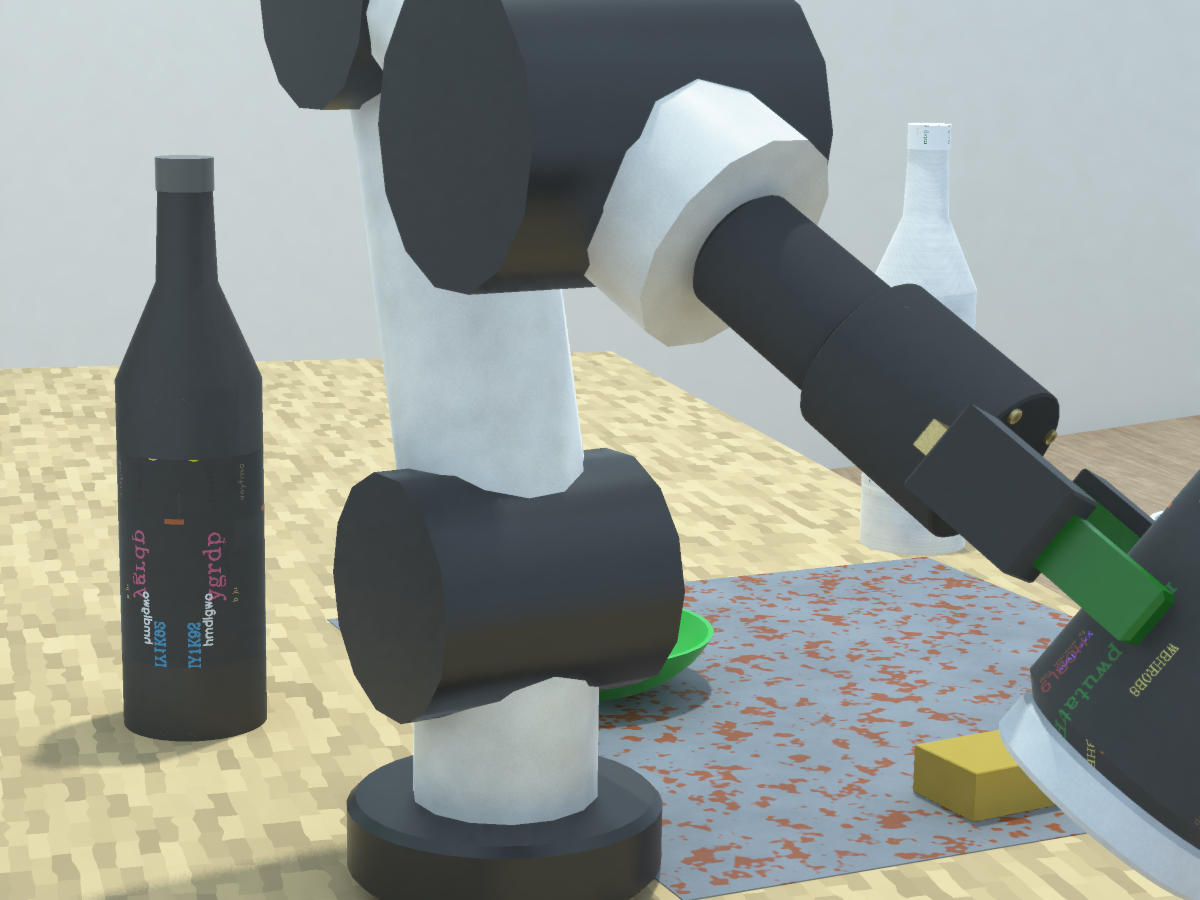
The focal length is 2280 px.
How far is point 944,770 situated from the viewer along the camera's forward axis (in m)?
1.104

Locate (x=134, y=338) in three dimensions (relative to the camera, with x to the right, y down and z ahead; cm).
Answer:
(-24.0, -5.7, 117.5)

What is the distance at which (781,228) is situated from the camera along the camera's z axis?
0.721 metres

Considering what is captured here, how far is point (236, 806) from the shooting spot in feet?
3.597

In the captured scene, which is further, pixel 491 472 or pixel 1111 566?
pixel 491 472

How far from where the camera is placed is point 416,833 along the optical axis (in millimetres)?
966

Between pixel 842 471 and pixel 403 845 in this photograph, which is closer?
pixel 403 845

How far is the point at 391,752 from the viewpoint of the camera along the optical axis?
117.8 cm

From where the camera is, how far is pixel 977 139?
5.627 metres

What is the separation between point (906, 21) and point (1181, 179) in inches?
44.15

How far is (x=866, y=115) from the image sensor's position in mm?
5393

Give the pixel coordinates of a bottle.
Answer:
(190, 488)

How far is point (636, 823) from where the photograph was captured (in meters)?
0.984

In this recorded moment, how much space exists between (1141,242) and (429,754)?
5336 millimetres

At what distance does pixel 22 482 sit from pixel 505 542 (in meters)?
0.963

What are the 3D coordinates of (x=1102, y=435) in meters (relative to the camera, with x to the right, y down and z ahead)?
(1.323, -0.038, 5.999)

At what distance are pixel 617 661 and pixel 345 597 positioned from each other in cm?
12.4

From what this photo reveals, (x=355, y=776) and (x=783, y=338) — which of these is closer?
(x=783, y=338)
